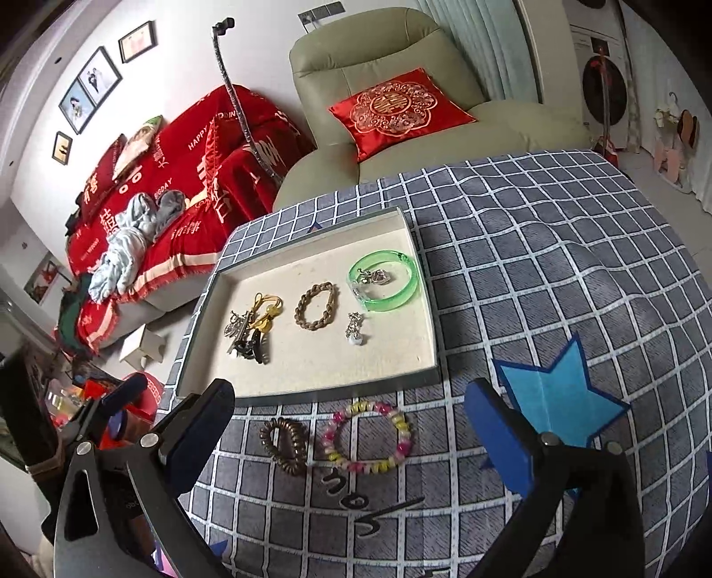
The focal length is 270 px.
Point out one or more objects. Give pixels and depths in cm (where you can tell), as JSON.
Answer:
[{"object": "cream-lined tray", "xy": [209, 351], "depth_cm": 33.4}, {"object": "brown braided bracelet", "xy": [316, 306]}, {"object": "pink-yellow bead bracelet", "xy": [370, 436]}, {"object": "blue paper star", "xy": [552, 396], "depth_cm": 15.9}, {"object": "green bangle", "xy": [384, 280]}, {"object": "brown coil bracelet", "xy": [284, 441]}]

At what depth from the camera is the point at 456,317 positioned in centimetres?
23.5

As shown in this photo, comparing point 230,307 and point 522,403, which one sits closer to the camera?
point 522,403

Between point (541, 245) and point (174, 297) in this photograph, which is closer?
point (541, 245)

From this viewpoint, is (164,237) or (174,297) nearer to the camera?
(164,237)

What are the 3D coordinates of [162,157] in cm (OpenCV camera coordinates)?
(-113.5, -89.4, 120.1)

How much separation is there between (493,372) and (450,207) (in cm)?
22.7

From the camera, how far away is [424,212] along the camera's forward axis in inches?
13.33

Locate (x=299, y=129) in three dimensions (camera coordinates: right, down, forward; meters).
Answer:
(-0.291, -1.038, 1.375)

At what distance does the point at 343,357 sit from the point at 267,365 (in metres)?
0.089

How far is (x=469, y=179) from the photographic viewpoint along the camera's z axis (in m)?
0.346

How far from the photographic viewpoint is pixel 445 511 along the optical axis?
0.143 m

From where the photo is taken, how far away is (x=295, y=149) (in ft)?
4.074

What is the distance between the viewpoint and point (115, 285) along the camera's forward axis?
1.107 m

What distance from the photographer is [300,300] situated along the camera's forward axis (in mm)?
312

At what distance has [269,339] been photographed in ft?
0.999

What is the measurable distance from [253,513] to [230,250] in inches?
17.50

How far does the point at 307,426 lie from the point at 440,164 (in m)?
0.628
